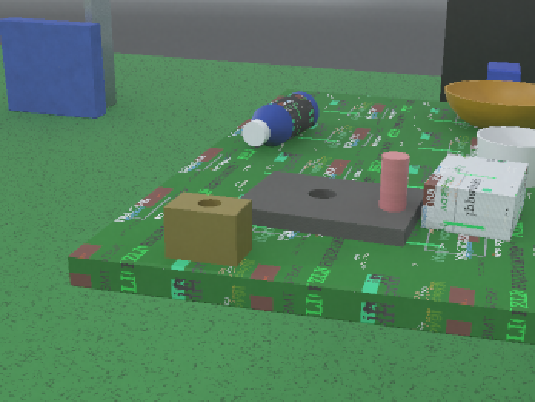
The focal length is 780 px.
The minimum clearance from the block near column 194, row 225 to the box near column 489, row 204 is 16.3 centimetres.
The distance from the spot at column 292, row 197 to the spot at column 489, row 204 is 18.5 centimetres.
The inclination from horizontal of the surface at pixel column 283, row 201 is 0 deg.
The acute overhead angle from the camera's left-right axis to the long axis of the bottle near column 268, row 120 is 64 deg.
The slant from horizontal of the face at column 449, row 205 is 90 deg.
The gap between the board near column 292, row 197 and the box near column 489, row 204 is 0.6 centimetres.
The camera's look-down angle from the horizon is 20 deg.
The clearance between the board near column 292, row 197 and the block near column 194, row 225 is 5.0 centimetres.
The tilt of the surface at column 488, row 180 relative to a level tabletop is 0 deg.
